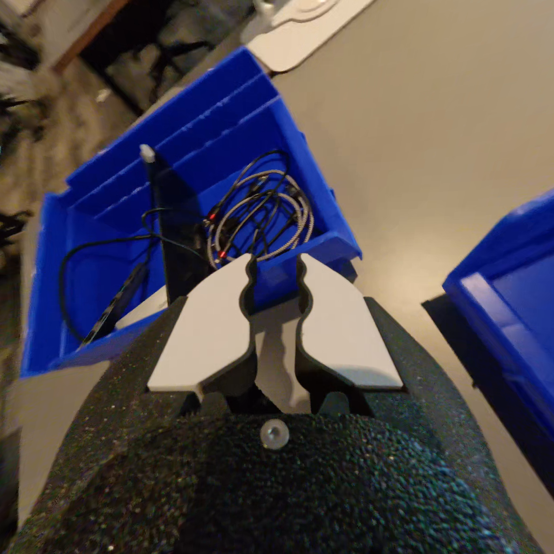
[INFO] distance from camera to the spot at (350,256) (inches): 7
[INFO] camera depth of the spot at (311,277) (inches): 4
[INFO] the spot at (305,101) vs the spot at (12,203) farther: spot at (12,203)
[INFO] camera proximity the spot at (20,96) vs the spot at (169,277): spot at (169,277)
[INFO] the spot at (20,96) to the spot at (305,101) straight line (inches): 167
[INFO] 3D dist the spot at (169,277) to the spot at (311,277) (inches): 6
